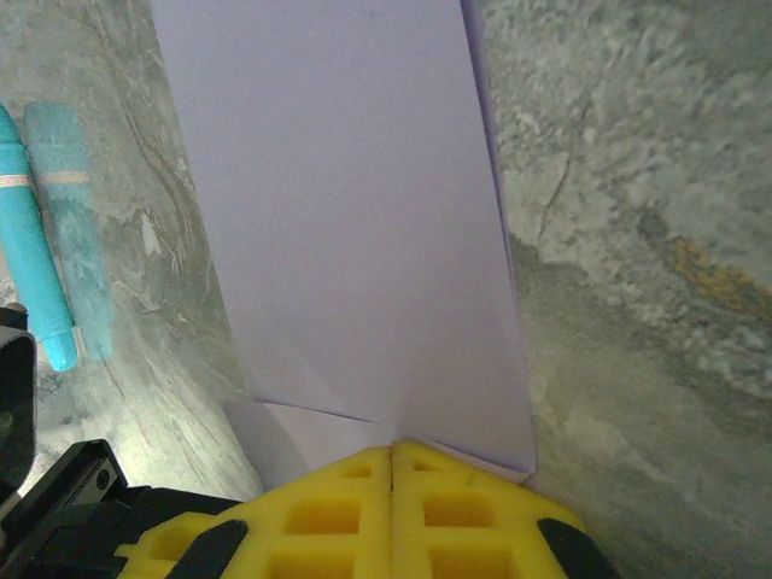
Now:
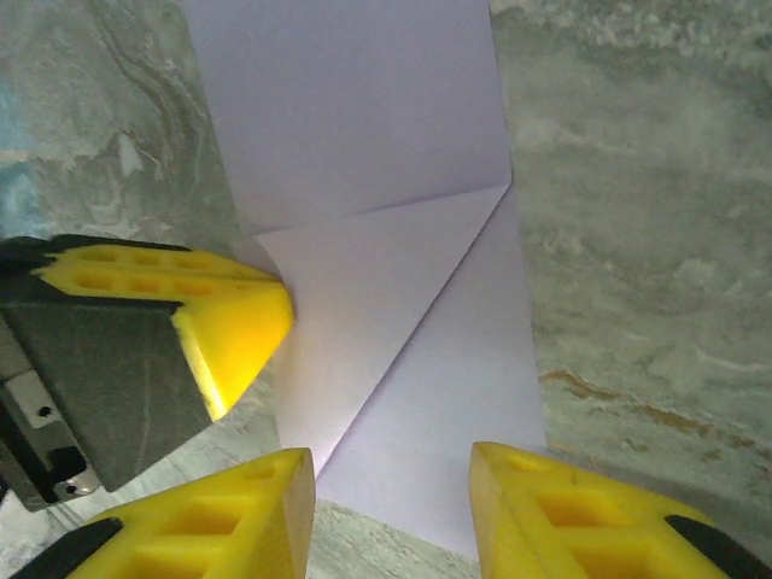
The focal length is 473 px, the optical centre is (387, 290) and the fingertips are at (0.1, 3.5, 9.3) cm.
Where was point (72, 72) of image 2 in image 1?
[103, 137]
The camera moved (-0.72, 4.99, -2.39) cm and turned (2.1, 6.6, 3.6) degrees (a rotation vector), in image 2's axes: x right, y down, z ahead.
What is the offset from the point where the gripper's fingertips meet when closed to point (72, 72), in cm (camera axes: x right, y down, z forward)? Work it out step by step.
Same point in image 1: (103, 137)
Lens distortion: small
With the camera's turn undone = (103, 137) rotated by (-2.1, -6.6, -3.6) degrees = (17, 165)
Shift in y = 165 - 72 = 93 px
Pixels from centre = 165 - 290 = -125 px
Depth = (focal length × move down - pixels from centre × move ahead) / shift = (473 × 4.99 - (-125) × (-2.39)) / 93 = (2360.27 - 298.75) / 93 = 2061.52 / 93 = 22.2 cm
Right of the camera ≈ -15.0 cm
Down from the camera ≈ -10.3 cm
From the fingertips = (right, down, depth) - fingertips = (-15.0, -10.3, 22.2) - (0.1, 3.5, 9.3) = (-15.1, -13.8, 12.9) cm
Between the fingers? no
